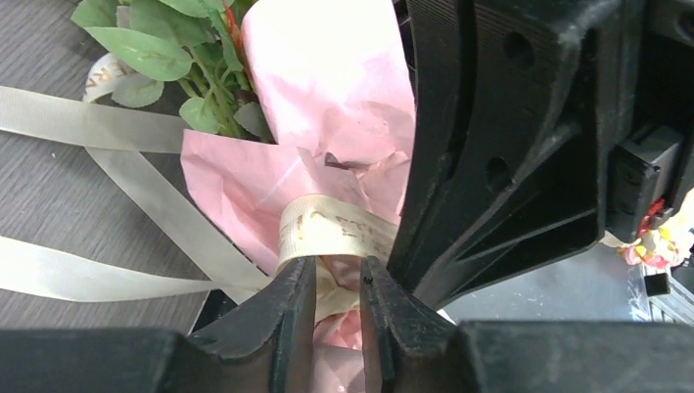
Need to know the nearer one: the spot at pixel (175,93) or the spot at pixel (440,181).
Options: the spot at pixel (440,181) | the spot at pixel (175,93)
the spot at pixel (440,181)
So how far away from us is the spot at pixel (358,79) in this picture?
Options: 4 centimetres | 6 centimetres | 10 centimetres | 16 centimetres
16 centimetres
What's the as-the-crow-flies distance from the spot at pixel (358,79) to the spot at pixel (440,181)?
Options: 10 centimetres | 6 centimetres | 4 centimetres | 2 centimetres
6 centimetres
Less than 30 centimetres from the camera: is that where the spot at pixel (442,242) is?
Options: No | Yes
Yes
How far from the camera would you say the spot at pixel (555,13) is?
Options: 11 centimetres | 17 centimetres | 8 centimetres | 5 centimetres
8 centimetres
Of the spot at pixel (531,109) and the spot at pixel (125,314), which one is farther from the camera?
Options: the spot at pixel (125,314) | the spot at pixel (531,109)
the spot at pixel (125,314)
